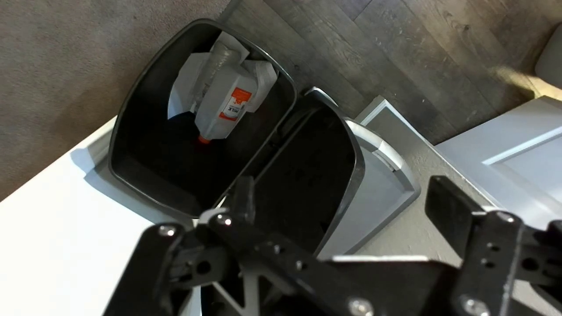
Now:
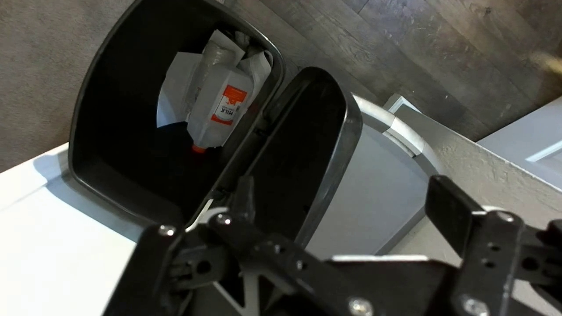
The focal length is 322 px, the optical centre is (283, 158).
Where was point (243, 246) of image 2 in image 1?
on the gripper
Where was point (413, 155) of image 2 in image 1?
[393, 170]
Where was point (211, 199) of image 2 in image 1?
[226, 195]
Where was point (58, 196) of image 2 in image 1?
[94, 186]
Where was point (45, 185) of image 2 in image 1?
[84, 177]
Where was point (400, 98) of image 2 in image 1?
[384, 101]
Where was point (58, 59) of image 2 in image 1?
[65, 42]
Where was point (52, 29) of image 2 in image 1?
[59, 13]
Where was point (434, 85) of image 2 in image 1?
[413, 90]
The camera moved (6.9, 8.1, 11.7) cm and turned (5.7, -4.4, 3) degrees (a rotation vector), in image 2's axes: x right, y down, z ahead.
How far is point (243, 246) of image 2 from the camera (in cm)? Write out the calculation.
Match in image 1: it moves with the camera, so can't triangulate
Depth by eye ≈ 9.5 cm
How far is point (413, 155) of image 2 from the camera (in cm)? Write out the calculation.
Match in image 1: (393, 170)
Lens distortion: small
Corrected for the turn = (393, 170) rotated by (-5.7, 4.4, -3) degrees = (424, 196)
Disparity in y = 196 − 155 = 41 px
Pixels from centre = 196 − 158 = 38 px
Depth = (focal length × move down − pixels from centre × move ahead) / disparity = (322 × 8.1 − 38 × 11.7) / 41 = (2608.2 − 444.6) / 41 = 2163.6 / 41 = 52.8 cm
